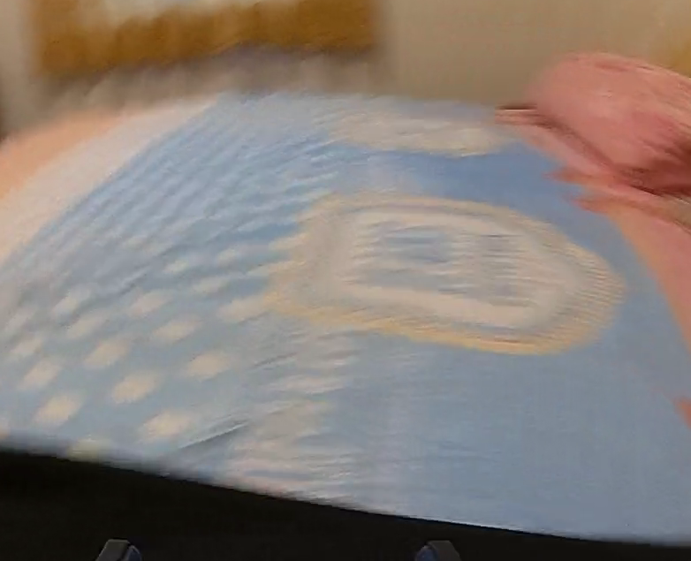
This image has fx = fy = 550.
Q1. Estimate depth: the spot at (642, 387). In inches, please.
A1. 14.9 inches

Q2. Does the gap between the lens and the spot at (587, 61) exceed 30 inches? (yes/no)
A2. yes

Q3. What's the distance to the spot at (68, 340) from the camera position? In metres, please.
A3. 0.437 metres

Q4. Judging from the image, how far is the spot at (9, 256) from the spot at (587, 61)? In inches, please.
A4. 48.6 inches

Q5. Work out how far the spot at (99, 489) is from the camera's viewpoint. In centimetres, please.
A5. 28.2 centimetres

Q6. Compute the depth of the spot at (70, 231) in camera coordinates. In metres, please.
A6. 0.673 metres

